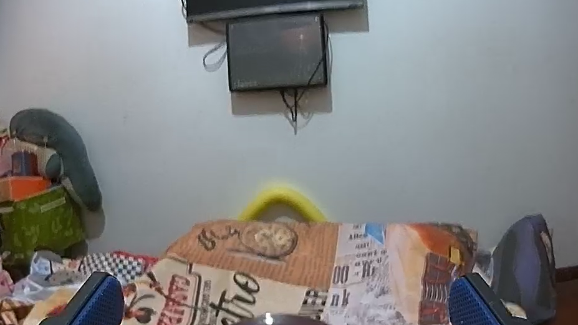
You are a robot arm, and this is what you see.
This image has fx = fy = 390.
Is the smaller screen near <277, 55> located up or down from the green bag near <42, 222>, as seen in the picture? up
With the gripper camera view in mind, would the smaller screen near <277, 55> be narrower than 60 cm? Yes.
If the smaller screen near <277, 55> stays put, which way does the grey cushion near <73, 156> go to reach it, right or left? right
